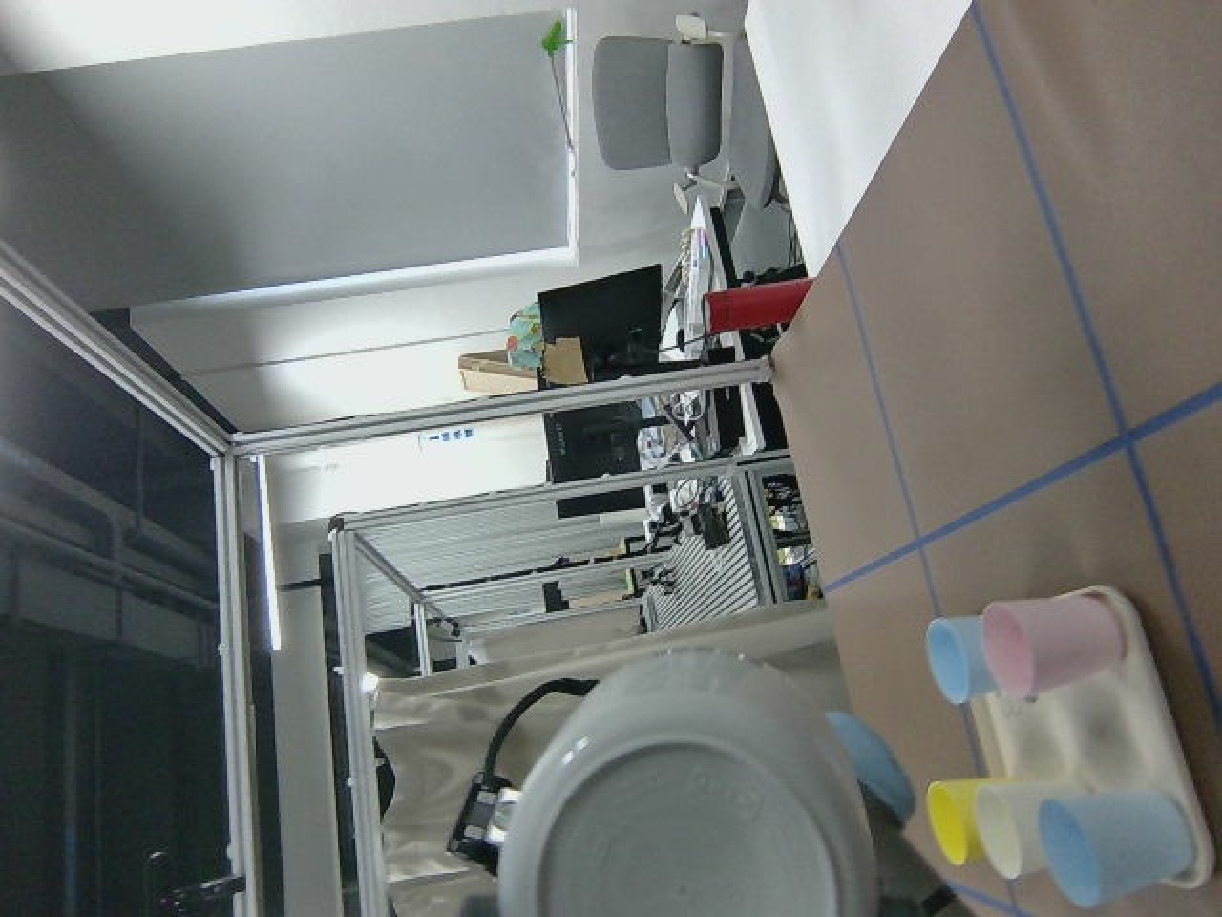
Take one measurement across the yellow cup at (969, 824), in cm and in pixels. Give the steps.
Physical size: about 7.2 cm
Endpoints: (967, 781), (972, 859)
Size in pixels = sqrt((972 - 967)^2 + (859 - 781)^2) = 78 px
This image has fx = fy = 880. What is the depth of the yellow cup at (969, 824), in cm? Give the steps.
Depth = focal length * physical size / size in pixels = 880 * 7.2 / 78 = 81.2 cm
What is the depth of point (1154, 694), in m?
0.653
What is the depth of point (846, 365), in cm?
117.5
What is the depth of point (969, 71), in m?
0.779
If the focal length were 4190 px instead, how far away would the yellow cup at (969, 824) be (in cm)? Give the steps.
Depth = focal length * physical size / size in pixels = 4190 * 7.2 / 78 = 386.8 cm
